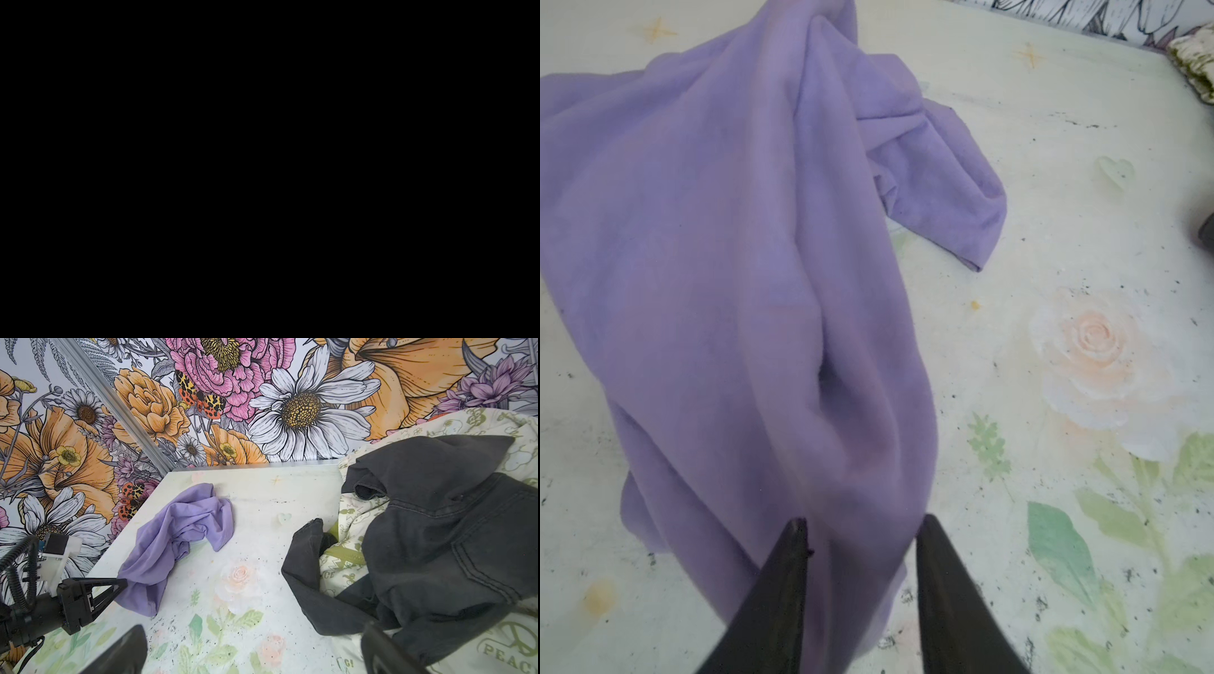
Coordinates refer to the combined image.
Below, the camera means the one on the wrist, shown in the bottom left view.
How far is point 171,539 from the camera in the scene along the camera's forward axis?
0.53 meters

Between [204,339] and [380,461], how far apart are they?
1.502 feet

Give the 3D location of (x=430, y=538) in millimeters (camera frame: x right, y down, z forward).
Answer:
(186, 36, 265)

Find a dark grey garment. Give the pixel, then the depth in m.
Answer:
(453, 542), 0.259 m

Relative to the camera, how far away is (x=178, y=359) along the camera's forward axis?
553mm

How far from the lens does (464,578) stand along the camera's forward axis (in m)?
0.22

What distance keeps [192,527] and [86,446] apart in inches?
18.85

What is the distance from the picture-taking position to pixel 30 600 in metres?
0.29

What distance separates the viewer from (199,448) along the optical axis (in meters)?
0.78

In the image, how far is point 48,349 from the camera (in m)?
0.59

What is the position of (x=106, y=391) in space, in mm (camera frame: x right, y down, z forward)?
(-552, -362, 703)

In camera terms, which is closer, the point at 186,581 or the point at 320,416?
the point at 186,581

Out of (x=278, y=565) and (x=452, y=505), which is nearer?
(x=452, y=505)

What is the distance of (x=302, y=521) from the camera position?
1.601ft

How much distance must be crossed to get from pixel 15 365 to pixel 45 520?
388mm

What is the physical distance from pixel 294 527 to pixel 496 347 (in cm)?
41.5

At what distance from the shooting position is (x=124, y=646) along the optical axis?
7.4 centimetres

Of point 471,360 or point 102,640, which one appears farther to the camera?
point 102,640
